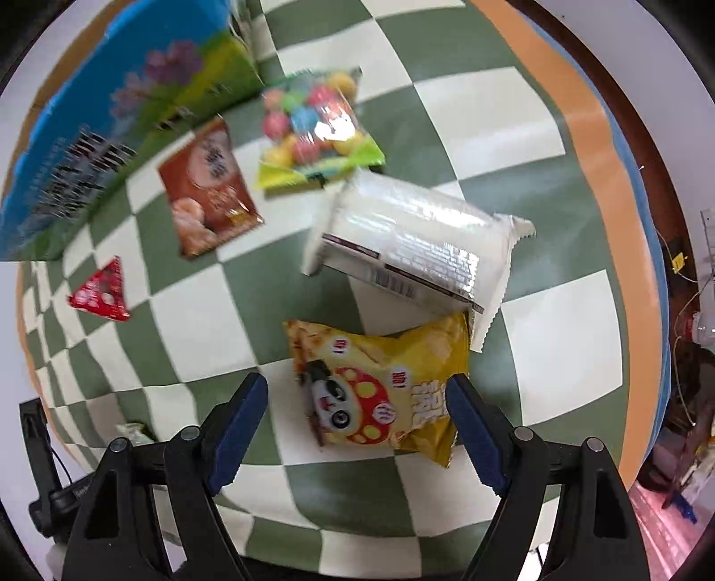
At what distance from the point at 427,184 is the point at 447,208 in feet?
0.063

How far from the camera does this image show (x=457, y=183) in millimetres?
131

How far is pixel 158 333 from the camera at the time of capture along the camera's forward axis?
0.171 metres

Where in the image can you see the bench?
(554, 308)

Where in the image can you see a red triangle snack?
[100, 292]

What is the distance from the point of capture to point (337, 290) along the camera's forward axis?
14.9cm

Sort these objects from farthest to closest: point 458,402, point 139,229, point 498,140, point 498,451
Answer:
point 139,229 > point 498,140 > point 458,402 > point 498,451

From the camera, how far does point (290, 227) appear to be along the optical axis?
0.483 ft

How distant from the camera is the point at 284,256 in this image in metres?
0.150

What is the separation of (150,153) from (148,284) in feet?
0.344

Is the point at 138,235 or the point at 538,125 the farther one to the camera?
the point at 138,235

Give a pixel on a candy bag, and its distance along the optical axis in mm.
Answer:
(317,124), 137 mm

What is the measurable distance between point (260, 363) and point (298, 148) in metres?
0.132

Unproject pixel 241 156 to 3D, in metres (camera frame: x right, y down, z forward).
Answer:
(-0.073, -0.093, 0.146)

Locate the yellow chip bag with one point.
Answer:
[384,389]

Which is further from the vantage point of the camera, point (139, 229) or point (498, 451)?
point (139, 229)

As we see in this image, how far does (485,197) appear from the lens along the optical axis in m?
0.129

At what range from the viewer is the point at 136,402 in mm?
197

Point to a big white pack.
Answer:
(410, 242)

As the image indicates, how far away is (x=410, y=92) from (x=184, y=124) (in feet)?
0.515

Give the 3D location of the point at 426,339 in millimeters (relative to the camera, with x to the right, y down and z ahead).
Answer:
(35, 18, 133)

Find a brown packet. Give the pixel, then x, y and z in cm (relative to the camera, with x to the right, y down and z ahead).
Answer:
(207,188), at (-9.7, -7.5, 15.1)

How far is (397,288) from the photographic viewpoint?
140mm
